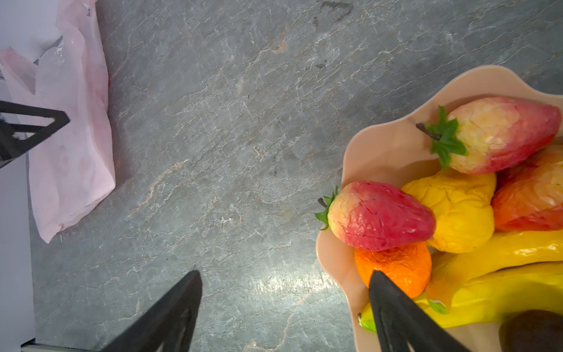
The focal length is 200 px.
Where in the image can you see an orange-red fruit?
(532,198)

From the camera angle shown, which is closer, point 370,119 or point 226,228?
point 370,119

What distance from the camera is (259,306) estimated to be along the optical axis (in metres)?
0.273

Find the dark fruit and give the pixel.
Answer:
(532, 332)

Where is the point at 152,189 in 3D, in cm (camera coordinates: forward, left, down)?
(36.1, 24.2, 3.5)

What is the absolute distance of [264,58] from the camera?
0.285 meters

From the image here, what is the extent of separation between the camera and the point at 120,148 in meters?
0.401

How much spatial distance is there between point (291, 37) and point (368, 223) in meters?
0.248

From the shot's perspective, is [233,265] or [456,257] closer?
[456,257]

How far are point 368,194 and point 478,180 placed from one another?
8.8cm

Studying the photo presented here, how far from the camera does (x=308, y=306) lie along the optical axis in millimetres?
249

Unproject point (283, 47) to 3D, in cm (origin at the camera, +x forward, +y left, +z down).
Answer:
(27.4, 0.1, -15.8)

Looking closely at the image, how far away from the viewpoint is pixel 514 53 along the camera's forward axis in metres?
0.187

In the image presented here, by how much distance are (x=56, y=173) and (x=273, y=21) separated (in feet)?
1.778

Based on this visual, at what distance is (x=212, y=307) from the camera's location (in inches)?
11.87

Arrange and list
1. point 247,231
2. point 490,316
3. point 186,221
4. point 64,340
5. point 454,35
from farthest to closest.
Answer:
point 64,340 → point 186,221 → point 247,231 → point 454,35 → point 490,316

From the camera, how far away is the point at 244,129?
0.960ft

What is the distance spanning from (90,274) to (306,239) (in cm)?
49.2

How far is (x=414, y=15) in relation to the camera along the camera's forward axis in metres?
0.218
